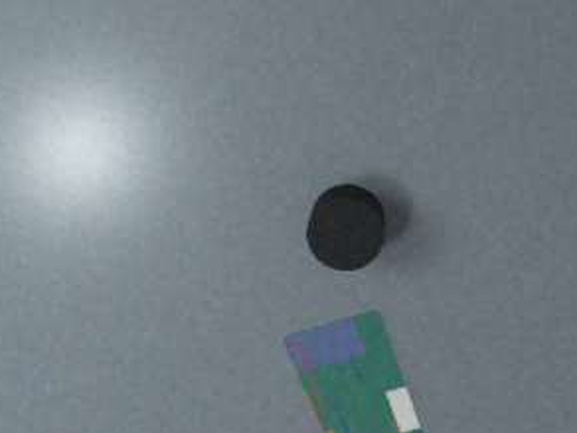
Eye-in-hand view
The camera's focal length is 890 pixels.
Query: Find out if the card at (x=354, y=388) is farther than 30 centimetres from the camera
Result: yep
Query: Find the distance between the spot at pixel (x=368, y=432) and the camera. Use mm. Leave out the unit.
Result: 490
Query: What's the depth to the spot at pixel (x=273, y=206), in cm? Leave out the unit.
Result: 45.3
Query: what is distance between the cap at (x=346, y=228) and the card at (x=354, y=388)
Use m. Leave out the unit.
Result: 0.103
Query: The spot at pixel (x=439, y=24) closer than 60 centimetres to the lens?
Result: yep
